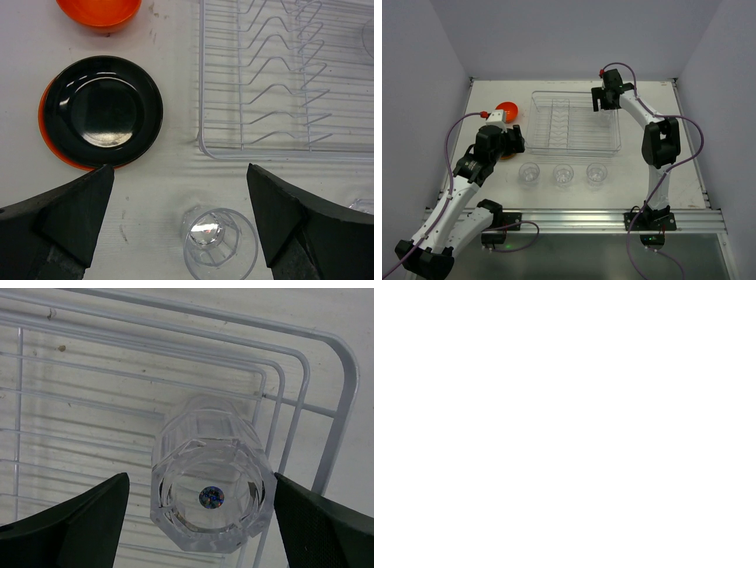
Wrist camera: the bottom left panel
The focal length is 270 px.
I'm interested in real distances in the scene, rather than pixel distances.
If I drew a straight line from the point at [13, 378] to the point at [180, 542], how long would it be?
8.1 in
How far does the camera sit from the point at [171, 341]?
8.8 in
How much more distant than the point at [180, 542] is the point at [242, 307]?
3.0 in
